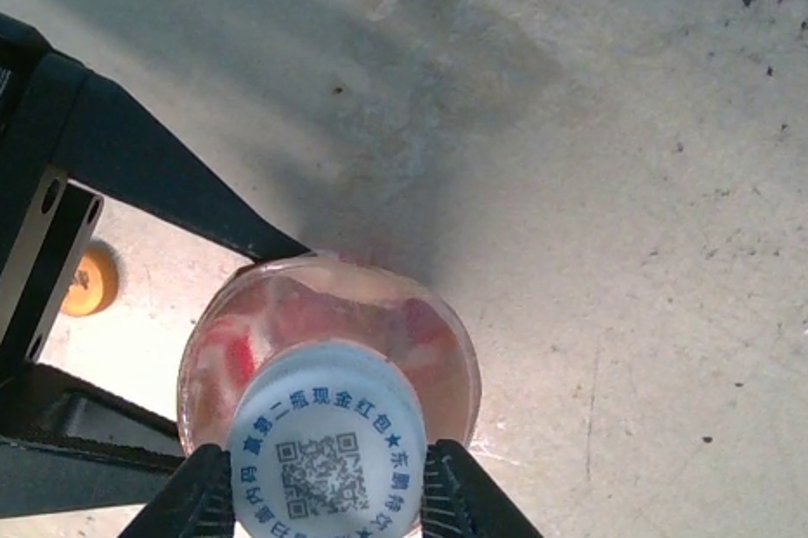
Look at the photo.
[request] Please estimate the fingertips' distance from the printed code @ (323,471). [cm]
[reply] 0.1
